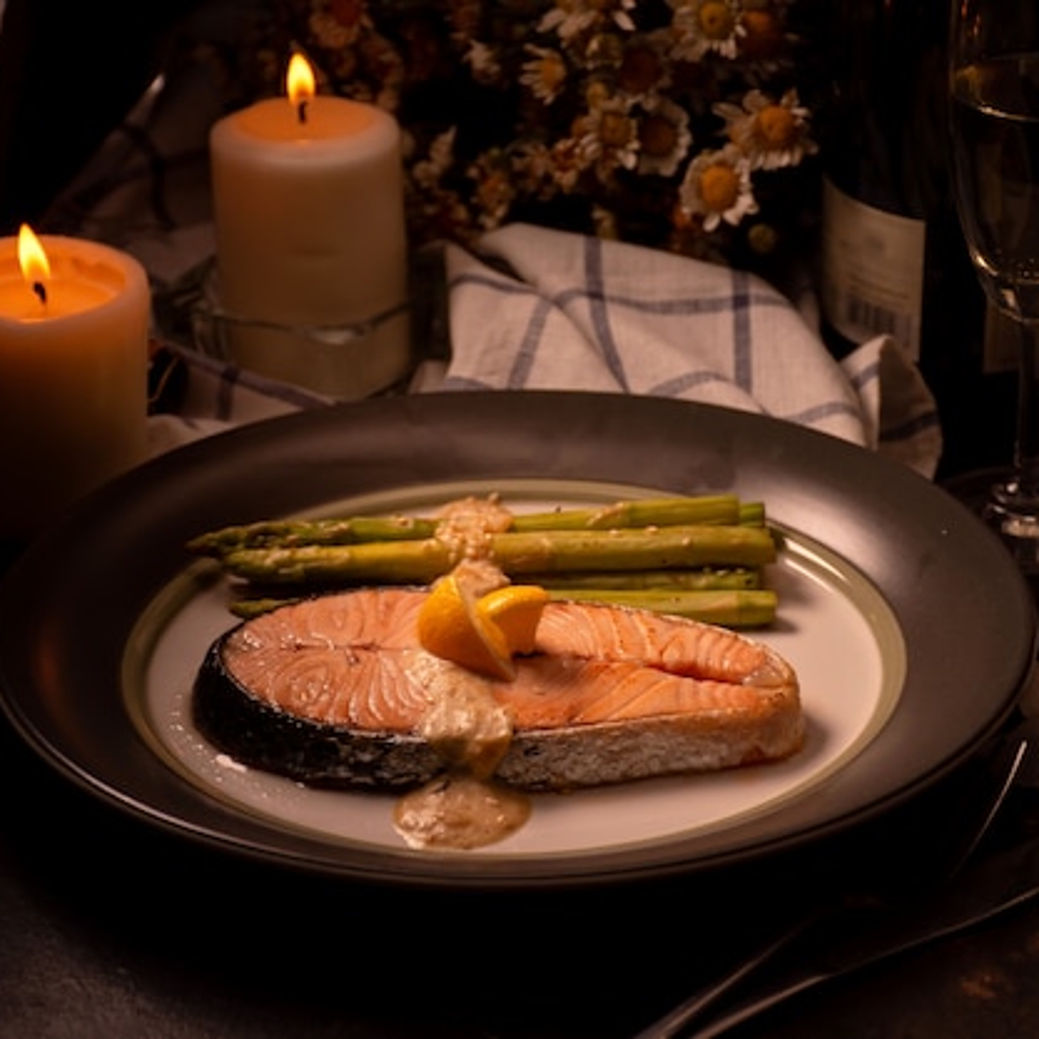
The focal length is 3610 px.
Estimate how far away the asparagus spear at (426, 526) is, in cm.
107.3
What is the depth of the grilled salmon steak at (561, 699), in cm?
96.8
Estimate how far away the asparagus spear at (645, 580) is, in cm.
105.9
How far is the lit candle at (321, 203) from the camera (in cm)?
123.0
